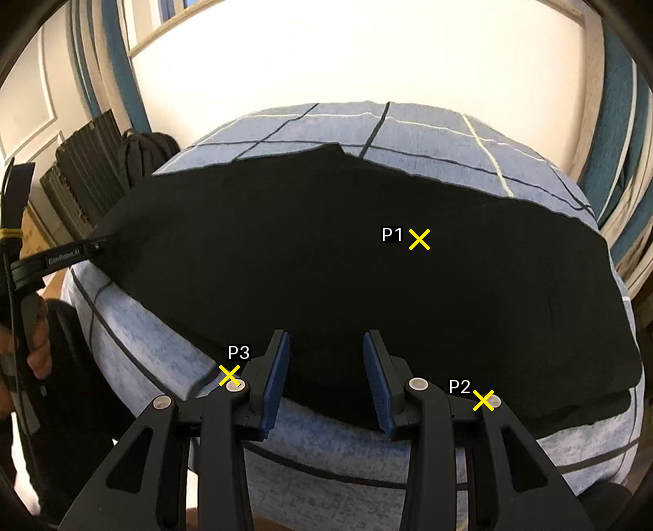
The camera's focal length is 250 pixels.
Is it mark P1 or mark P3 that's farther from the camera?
mark P1
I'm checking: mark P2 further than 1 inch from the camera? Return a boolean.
true
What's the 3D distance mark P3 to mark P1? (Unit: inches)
5.5 inches
